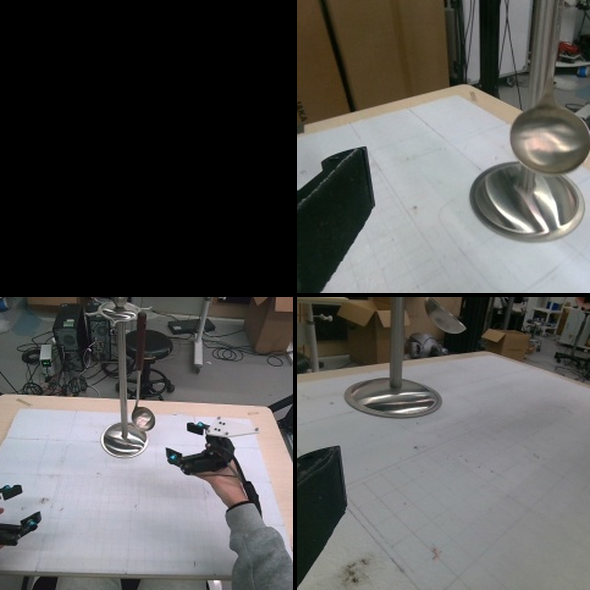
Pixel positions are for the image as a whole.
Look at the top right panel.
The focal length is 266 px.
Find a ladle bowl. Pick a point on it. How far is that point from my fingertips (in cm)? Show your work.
Where the fingertips would meet: at (491, 161), depth ~ 11.2 cm
Ladle bowl: at (550, 140), depth ~ 23.3 cm
Ahead = object depth - fingertip depth = 23.3 - 11.2 = 12.1 cm
Right of the fingertips ~ 6.2 cm
Down from the fingertips ~ -1.1 cm
Total distance = sqrt(ahead**2 + right**2 + down**2) = sqrt(12.1**2 + 6.2**2 + (-1.1)**2) = 13.6 cm
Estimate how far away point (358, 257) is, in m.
0.281
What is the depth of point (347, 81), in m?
1.698
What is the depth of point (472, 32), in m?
1.595
